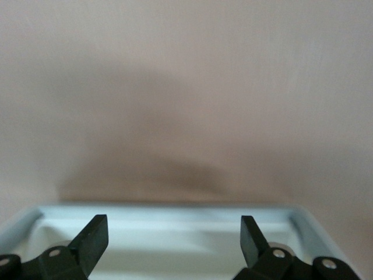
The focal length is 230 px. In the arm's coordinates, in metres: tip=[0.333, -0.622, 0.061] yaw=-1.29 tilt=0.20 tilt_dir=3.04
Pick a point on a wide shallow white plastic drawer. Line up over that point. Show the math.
Wide shallow white plastic drawer: pixel (174, 232)
Going straight down, the gripper lands at: (183, 184)
Offset right in the picture ≈ -0.007 m
Offset up in the picture ≈ -0.039 m
Picture right, in the arm's axes = (cos(yaw), sin(yaw)) = (cos(-1.29), sin(-1.29)) = (0.277, -0.961)
Picture up, in the arm's axes = (-sin(yaw), cos(yaw)) = (0.961, 0.277)
Move = offset right * picture right + offset up * picture up = -0.007 * (0.277, -0.961) + (-0.039) * (0.961, 0.277) = (-0.039, -0.004) m
Target = tip + move = (0.333, -0.622) + (-0.039, -0.004) = (0.294, -0.626) m
Distance to move = sqrt((-0.039)^2 + (-0.004)^2) = 0.039 m
Lined up before moving (within 0.02 m)? 0.039 >= 0.02, so no
